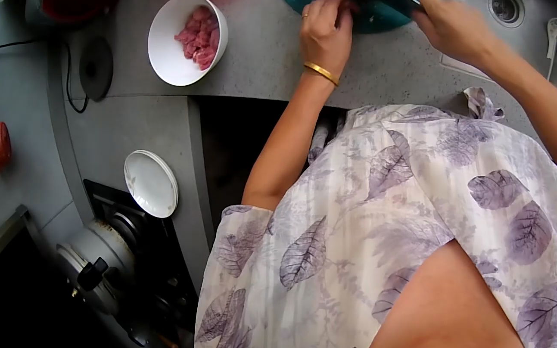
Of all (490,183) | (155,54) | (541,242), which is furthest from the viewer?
(155,54)

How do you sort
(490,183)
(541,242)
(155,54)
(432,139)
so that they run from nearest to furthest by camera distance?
(541,242)
(490,183)
(432,139)
(155,54)

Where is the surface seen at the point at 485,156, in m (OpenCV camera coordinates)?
(0.164, -0.018, 0.167)

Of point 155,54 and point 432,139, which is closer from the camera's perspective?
point 432,139

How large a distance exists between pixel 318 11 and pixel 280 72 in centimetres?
14.5

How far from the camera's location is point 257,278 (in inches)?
7.09

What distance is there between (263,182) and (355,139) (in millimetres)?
165

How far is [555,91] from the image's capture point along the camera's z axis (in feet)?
0.514

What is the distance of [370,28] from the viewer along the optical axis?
34.6cm

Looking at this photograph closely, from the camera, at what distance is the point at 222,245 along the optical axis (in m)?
0.247

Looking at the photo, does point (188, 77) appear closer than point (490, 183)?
No

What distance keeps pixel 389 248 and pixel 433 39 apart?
0.253 meters

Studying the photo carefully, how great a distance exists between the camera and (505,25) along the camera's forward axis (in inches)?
15.19

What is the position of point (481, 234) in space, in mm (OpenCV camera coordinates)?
(126, 38, 129)

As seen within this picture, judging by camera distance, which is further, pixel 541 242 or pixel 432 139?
pixel 432 139

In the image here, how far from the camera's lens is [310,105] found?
346mm

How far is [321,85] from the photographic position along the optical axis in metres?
0.338

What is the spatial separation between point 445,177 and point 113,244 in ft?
2.538

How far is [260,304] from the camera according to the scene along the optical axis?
0.170 metres

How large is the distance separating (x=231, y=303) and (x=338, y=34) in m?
0.329

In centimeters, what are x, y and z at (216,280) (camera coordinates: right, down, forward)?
(-5.8, 9.1, 21.7)

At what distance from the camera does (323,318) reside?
0.475 ft

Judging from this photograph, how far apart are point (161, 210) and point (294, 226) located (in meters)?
0.523
